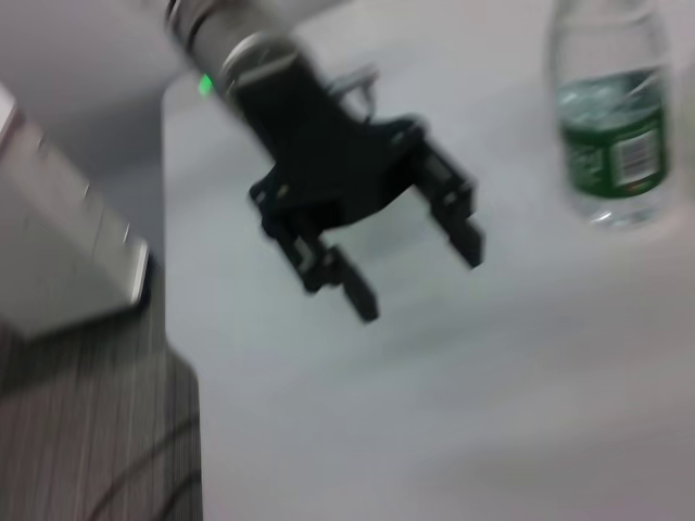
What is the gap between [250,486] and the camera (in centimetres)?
37.0

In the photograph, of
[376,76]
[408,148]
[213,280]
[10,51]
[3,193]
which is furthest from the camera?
[3,193]

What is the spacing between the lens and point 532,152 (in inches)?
18.49

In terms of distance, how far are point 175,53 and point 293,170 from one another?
1.754ft

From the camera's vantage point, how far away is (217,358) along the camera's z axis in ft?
1.449

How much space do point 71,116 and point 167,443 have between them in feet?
2.144

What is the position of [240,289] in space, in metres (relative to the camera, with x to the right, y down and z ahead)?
(-0.083, 0.020, 0.480)

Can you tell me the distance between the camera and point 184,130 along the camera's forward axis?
65.9 cm

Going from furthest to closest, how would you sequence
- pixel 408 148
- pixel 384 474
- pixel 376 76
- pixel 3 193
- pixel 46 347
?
pixel 46 347 → pixel 3 193 → pixel 376 76 → pixel 384 474 → pixel 408 148

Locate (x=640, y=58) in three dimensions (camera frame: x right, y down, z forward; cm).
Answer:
(13.6, -9.7, 31.7)

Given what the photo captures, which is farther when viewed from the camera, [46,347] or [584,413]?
[46,347]

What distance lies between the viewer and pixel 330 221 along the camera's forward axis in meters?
0.307

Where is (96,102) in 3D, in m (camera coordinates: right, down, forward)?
(-0.308, -0.191, 0.791)

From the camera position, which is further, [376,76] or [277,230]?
[376,76]

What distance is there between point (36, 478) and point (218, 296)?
1.022m

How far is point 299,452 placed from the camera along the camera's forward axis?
0.374 meters

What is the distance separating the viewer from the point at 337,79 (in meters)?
0.602

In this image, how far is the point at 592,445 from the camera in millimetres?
321

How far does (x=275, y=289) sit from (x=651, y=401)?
0.251 m

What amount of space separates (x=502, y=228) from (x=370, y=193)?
0.543ft

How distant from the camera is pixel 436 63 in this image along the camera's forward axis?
586mm

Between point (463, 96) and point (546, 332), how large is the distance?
0.807 feet
